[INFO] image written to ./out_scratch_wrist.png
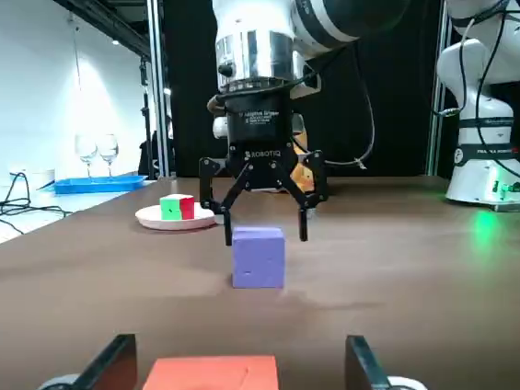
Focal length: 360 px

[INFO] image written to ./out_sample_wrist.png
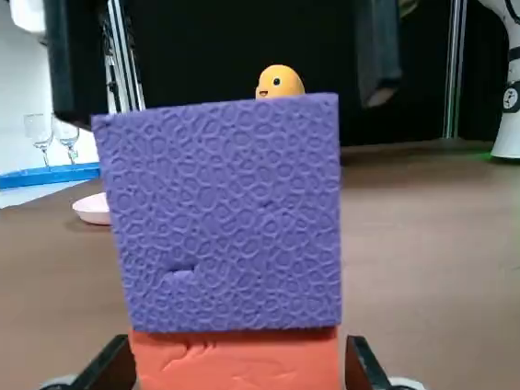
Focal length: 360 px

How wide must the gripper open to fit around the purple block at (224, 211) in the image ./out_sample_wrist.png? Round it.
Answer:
6 cm
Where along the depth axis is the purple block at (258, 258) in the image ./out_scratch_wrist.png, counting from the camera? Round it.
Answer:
Depth: 41 cm.
